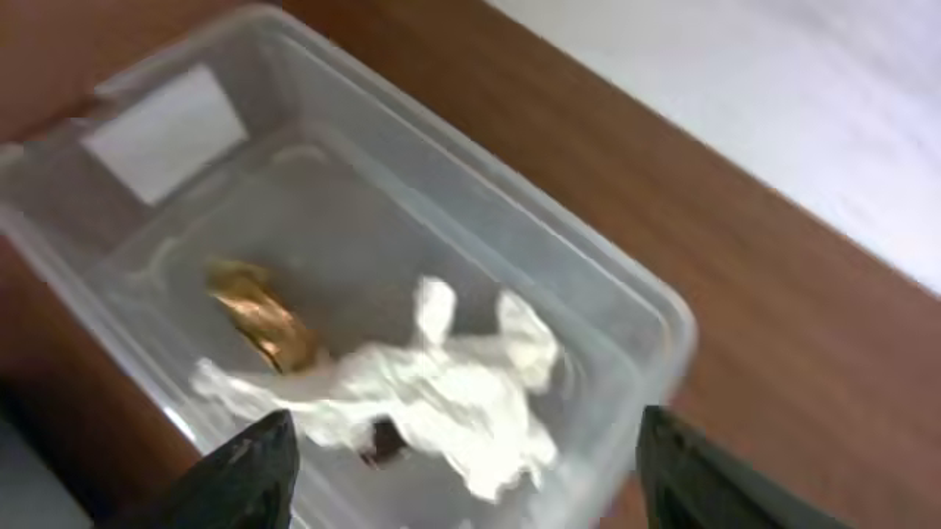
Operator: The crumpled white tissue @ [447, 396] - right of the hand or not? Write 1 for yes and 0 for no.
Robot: 0
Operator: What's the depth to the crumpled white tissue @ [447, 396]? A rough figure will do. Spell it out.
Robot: Twenty-seven centimetres
